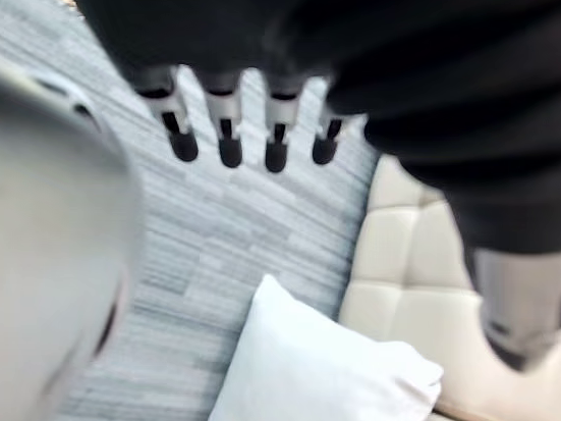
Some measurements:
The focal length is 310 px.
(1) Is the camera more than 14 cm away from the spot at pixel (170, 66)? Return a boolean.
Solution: false
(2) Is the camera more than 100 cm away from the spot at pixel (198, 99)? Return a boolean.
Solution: false
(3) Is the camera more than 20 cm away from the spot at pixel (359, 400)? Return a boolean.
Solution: true
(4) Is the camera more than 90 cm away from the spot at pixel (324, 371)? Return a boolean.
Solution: false
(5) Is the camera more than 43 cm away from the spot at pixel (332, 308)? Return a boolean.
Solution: true
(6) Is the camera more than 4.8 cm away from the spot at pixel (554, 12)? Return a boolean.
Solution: true
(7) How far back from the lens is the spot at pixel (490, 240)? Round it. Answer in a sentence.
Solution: Relative to the camera, the spot at pixel (490, 240) sits at a depth of 11 cm.
